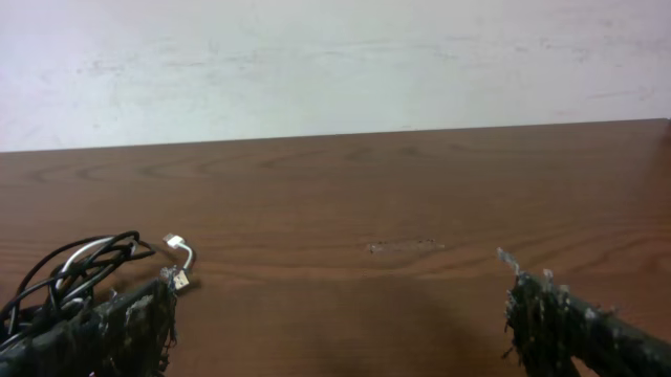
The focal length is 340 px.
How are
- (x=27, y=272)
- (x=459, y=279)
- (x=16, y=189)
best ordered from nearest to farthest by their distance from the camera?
(x=459, y=279) < (x=27, y=272) < (x=16, y=189)

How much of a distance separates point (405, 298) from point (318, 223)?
141mm

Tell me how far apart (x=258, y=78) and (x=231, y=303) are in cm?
39.2

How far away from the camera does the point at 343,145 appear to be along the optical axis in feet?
1.917

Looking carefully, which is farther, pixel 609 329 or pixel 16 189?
pixel 16 189

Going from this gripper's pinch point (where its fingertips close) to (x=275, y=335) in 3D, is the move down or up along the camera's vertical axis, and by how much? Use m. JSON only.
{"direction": "down", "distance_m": 0.087}

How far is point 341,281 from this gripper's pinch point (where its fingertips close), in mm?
236

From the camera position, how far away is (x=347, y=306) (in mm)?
298

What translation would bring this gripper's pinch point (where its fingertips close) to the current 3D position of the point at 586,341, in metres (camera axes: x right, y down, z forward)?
(0.049, -0.005, -0.030)

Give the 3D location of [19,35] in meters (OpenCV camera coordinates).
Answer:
(-0.504, -0.244, 0.544)

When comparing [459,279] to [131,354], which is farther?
[459,279]

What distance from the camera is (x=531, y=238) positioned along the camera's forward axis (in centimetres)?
35.7

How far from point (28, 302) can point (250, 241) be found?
214 mm

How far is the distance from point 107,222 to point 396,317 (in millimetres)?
378

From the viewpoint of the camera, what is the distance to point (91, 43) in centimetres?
54.7

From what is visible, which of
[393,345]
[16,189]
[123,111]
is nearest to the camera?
[393,345]

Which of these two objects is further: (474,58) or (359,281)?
(474,58)

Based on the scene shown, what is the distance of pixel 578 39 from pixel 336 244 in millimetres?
513

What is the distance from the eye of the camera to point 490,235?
364mm

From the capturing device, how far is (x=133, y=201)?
0.470 meters

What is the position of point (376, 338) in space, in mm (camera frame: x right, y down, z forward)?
(36, 121, 270)

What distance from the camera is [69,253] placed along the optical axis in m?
0.382

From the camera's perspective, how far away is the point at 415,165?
0.504 metres

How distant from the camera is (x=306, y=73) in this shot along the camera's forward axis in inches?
22.33

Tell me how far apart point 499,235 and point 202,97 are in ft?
1.666

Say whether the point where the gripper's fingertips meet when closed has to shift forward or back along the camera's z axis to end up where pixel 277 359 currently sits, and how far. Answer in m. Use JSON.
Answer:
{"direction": "forward", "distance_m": 0.165}

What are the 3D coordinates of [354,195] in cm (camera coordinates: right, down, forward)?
(3.0, 1.1, 44.7)
